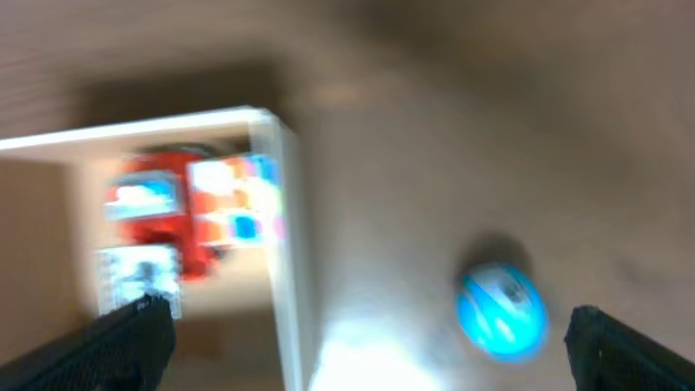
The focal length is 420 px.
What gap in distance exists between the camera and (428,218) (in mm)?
334

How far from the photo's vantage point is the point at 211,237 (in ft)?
0.93

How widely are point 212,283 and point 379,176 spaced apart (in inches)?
6.20

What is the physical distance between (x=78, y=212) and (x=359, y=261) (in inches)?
8.97

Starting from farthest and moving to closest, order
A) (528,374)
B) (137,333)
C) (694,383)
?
(528,374)
(137,333)
(694,383)

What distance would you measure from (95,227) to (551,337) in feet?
1.23

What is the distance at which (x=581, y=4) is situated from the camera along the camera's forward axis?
329 mm

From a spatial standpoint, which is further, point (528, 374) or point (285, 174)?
point (528, 374)

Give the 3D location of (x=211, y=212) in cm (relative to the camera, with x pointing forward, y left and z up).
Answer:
(28.1, 8.9, -1.1)

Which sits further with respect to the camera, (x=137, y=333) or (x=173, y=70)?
(x=173, y=70)

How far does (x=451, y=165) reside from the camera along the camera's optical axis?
13.13 inches

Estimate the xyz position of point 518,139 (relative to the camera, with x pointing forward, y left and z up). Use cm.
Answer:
(33.1, -13.8, 4.5)

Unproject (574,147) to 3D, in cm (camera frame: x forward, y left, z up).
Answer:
(32.9, -18.3, 3.9)

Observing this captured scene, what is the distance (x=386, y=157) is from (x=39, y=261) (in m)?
0.26

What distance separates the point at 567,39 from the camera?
0.33 meters

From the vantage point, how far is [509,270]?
0.979 feet

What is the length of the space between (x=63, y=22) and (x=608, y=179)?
1.516ft

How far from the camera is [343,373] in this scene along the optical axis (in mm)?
337

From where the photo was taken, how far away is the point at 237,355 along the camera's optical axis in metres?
0.34

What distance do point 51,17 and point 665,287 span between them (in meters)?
0.54

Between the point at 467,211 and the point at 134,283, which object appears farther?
the point at 467,211

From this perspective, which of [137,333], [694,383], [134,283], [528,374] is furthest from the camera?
[528,374]

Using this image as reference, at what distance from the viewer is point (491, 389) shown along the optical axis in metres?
0.33
